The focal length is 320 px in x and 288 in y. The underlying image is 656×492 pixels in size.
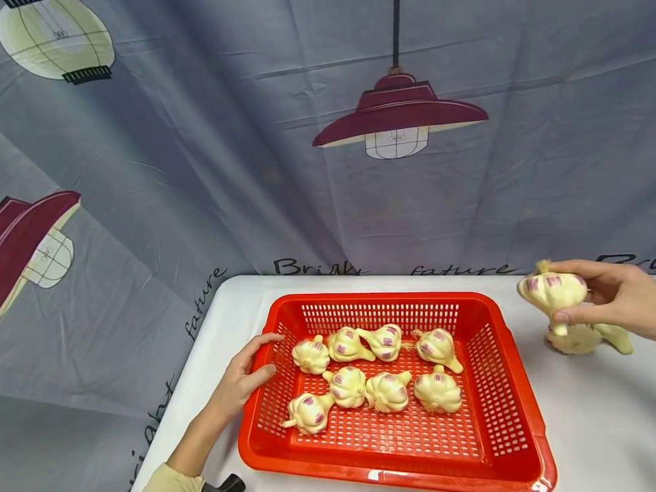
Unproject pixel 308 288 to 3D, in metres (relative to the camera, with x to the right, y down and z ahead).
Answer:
(-0.041, 0.096, 0.663)

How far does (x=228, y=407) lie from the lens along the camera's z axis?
42.3 centimetres

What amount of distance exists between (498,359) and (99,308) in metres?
0.536

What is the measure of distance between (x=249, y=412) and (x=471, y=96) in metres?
0.505

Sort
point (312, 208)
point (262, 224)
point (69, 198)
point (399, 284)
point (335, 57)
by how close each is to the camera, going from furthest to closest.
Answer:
point (399, 284)
point (262, 224)
point (312, 208)
point (69, 198)
point (335, 57)

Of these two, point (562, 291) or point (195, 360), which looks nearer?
point (562, 291)

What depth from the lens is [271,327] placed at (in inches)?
20.16

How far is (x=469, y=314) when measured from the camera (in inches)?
19.91

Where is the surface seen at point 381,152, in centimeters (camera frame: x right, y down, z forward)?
(7.0, -13.5, 42.8)

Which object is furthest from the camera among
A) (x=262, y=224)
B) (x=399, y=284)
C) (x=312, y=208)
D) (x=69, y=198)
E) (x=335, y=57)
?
(x=399, y=284)

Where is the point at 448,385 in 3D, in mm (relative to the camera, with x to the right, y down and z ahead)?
(164, 213, 454)

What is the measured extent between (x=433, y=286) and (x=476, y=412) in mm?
243

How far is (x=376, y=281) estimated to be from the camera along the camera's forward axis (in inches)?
25.77

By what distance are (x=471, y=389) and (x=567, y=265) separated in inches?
9.64

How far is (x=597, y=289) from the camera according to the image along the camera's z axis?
0.390 m

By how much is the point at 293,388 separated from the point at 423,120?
0.471 meters

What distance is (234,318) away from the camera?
0.662 m

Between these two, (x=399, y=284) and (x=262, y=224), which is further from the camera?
(x=399, y=284)

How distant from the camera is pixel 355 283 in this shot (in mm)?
655

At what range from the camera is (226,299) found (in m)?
0.706

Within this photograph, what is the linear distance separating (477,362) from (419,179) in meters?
0.310

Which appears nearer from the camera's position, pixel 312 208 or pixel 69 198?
pixel 69 198

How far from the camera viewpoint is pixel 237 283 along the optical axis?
72.7 cm
